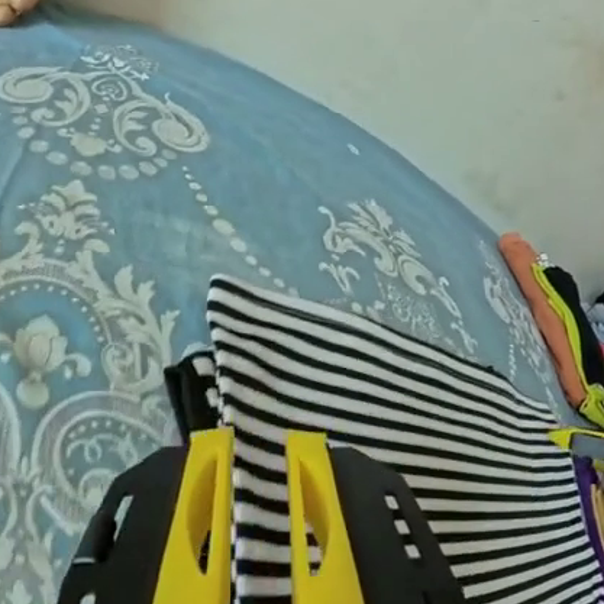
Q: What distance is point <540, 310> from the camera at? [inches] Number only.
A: 39.2
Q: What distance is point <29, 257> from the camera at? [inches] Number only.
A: 11.7
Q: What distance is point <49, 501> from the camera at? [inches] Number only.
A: 7.7
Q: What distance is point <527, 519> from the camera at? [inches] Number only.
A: 18.7
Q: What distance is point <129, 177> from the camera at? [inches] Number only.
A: 16.7
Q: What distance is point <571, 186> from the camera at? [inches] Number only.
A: 45.0
